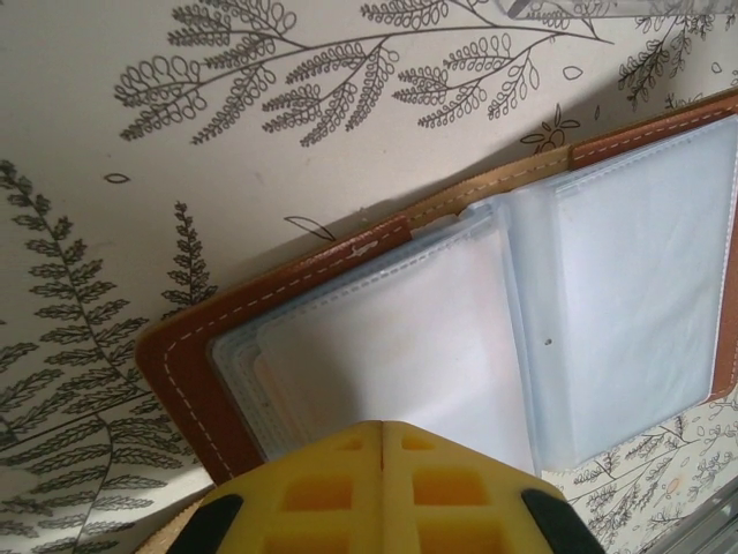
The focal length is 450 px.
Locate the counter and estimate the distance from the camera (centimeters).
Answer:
(231,115), 7.6 centimeters

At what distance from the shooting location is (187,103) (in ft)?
0.238

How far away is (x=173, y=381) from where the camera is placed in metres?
0.081

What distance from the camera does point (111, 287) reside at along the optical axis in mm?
76

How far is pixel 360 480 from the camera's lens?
0.067 metres

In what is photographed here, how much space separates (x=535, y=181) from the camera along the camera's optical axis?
0.104m

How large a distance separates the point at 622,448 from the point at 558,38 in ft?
0.525

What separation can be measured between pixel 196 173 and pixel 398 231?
0.040 meters

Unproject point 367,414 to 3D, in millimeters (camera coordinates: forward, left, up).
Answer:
(97, 1, -30)

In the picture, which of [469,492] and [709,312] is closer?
[469,492]

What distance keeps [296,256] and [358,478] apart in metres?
0.043

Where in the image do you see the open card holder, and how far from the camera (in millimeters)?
(461, 335), 101 millimeters

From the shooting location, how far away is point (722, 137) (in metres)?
0.107

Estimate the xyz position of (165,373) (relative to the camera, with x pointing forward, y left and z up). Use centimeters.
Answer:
(8.0, 3.7, -1.7)

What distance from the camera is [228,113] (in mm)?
76

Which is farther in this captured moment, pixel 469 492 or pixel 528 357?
pixel 528 357

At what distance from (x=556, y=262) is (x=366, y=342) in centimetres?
5.2

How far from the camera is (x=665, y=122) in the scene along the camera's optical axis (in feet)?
0.344

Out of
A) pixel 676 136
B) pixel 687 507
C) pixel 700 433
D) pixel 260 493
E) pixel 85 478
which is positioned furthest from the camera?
pixel 687 507
